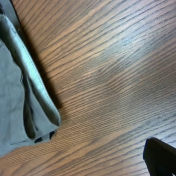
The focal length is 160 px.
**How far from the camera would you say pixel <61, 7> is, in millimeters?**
That's 224 millimeters.

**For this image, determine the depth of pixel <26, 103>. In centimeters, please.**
It's about 26.1 centimeters away.

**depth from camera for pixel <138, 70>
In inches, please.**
8.4 inches.

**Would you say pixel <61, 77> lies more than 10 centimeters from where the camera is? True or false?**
true

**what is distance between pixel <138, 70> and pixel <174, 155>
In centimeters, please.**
About 15.0 centimeters apart.

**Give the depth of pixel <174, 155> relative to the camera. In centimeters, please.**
That's 7.5 centimeters.

